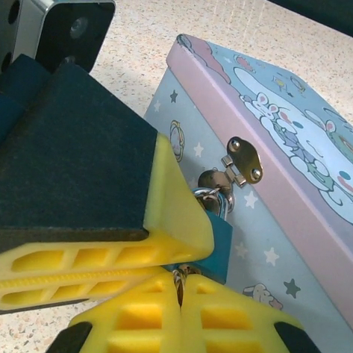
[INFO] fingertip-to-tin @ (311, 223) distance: 51 mm
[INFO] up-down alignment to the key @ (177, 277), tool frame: Up: 8 mm
